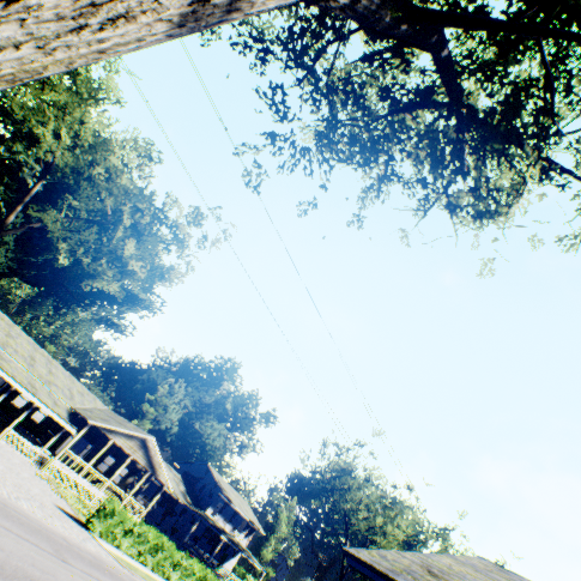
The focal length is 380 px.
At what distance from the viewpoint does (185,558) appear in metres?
25.6

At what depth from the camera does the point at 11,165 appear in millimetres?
48074

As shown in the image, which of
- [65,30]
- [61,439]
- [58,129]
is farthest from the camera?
[61,439]

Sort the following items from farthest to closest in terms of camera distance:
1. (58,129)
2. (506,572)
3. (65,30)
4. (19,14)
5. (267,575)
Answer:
(267,575)
(58,129)
(506,572)
(65,30)
(19,14)

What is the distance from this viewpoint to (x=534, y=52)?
24.5 feet

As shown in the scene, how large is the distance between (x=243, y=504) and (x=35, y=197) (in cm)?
5112

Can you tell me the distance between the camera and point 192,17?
244 cm

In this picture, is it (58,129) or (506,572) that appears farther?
(58,129)

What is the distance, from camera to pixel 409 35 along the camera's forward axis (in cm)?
529

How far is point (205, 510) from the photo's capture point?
157 ft

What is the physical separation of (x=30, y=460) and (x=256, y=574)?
60.1 metres

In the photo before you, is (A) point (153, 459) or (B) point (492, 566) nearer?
(B) point (492, 566)

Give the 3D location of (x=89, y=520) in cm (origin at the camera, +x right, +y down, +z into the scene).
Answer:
(-1165, 1343, 2197)

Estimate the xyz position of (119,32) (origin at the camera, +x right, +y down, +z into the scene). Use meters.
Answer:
(-0.90, -1.35, 2.12)

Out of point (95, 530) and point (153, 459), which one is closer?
point (95, 530)

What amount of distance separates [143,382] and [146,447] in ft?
120

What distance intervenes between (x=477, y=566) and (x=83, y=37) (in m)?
9.69

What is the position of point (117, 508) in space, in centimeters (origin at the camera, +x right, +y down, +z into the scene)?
(-1019, 1300, 2241)

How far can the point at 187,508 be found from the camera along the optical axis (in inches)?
1692

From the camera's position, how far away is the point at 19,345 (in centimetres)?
3315

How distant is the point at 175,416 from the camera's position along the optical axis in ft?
209

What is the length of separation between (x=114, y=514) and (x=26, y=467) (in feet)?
25.5

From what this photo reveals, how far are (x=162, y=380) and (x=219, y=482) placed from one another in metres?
20.8
